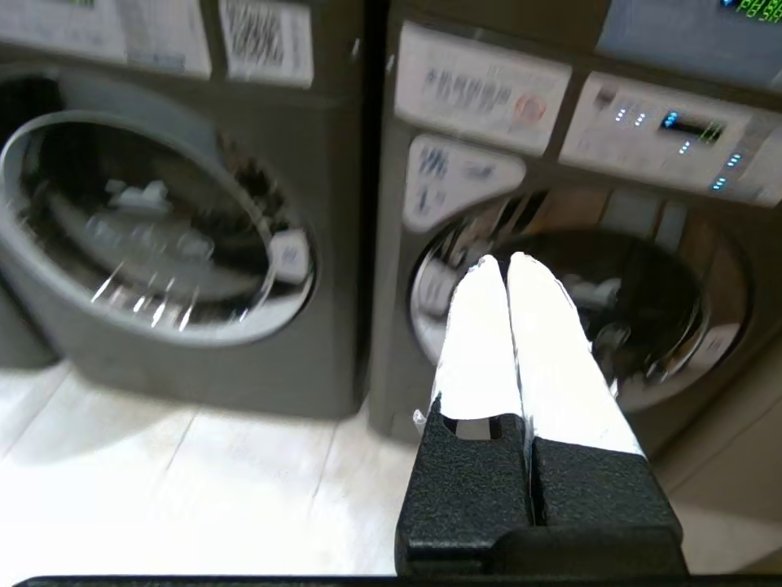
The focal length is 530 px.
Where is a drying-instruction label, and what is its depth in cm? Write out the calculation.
Position in the image: (476, 90)
Opposite edges: (398, 69), (558, 112)
Span in the image = √((558 - 398)² + (112 - 69)²) = 166 px
Physical span ≈ 19.0 cm
Depth = focal length · physical span / span in the image = 530 · 19.0 / 166 = 60.7 cm
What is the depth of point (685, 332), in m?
0.87
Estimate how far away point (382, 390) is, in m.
1.12
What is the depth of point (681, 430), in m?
1.14
